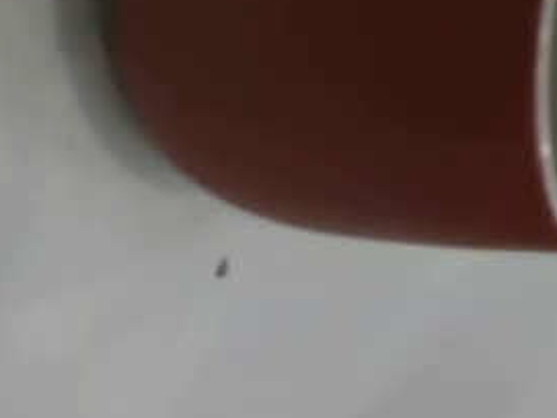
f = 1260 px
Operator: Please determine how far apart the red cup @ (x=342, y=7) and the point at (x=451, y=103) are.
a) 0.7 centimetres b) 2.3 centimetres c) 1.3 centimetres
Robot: b
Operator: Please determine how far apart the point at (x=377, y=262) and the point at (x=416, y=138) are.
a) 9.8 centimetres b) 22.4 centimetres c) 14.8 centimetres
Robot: c
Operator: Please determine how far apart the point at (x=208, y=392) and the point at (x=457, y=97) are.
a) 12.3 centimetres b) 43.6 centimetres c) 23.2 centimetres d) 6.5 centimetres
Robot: a
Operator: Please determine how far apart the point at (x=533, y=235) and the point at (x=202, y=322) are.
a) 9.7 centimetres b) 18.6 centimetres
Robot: a
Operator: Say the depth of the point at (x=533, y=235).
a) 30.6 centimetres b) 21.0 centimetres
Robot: b
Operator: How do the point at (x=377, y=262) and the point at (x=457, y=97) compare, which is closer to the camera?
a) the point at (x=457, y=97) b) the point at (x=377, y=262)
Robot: a
